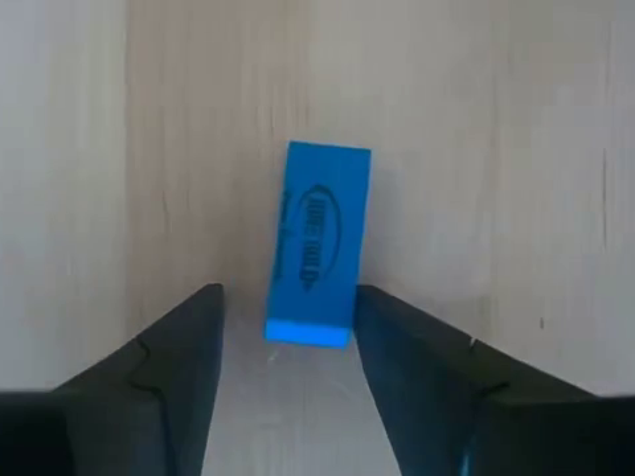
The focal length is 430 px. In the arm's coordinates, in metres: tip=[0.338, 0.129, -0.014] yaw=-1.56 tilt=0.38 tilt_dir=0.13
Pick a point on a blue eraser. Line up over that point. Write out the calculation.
Blue eraser: at (316, 245)
Spot straight below the gripper: (297, 309)
Gap right in the picture ≈ 0.004 m
Gap up in the picture ≈ 0.017 m
Picture right, in the arm's axes = (cos(yaw), sin(yaw)) = (cos(-1.56), sin(-1.56)) = (0.011, -1.000)
Picture up, in the arm's axes = (-sin(yaw), cos(yaw)) = (1.000, 0.011)
Move = gap right × picture right + gap up × picture up = 0.004 × (0.011, -1.000) + 0.017 × (1.000, 0.011) = (0.017, -0.004) m
Target = tip + move = (0.338, 0.129) + (0.017, -0.004) = (0.355, 0.125) m
Length of the move = √(0.017² + (-0.004)²) = 0.017 m
Lined up to begin with (within 0.02 m)? 0.017 < 0.02, so yes
